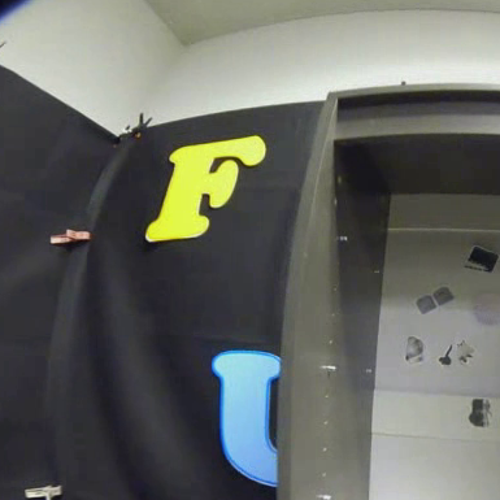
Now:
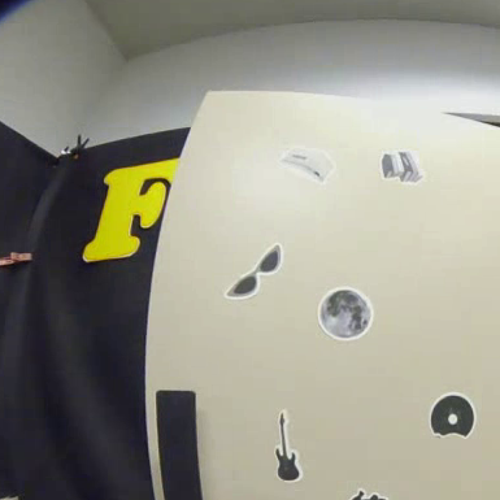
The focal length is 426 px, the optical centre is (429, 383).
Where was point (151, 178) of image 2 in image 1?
[221, 156]
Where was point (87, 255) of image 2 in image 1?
[151, 234]
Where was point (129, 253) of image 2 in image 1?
[196, 234]
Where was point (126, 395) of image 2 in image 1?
[188, 383]
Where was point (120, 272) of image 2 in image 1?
[186, 253]
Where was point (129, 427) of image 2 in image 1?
[189, 418]
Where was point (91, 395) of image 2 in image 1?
[149, 382]
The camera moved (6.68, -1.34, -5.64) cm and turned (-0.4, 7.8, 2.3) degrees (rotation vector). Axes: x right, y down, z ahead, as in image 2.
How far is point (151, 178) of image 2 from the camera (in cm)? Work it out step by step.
In image 1: (221, 156)
Lens distortion: too large to triangulate
Estimated depth ≈ 72.5 cm
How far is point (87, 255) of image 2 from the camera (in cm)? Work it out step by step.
In image 1: (151, 234)
Lens distortion: too large to triangulate
Estimated depth ≈ 70.3 cm
